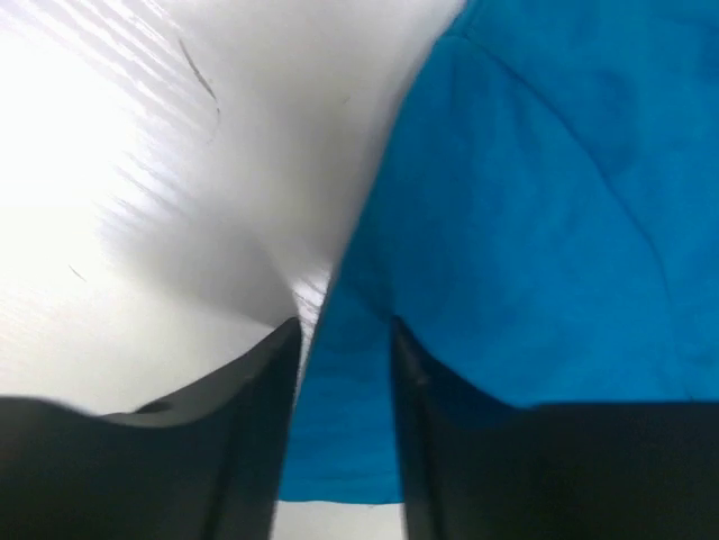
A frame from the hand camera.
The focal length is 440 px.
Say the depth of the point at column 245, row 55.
about 10.7cm
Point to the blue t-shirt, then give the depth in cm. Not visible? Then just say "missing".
column 539, row 225, 14.4cm
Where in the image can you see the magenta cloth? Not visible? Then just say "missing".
missing
